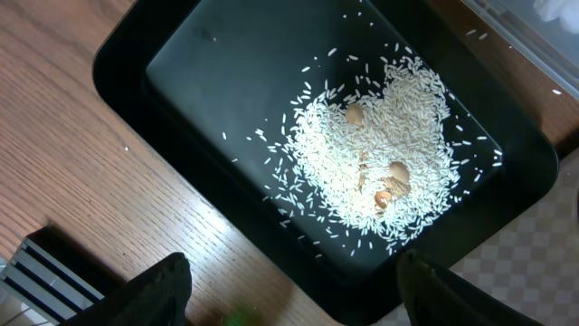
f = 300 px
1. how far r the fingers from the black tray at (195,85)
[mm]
Distance is 179 mm.
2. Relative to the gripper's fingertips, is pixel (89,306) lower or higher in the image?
Pixel (89,306) is lower in the image.
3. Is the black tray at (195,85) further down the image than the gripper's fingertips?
No.
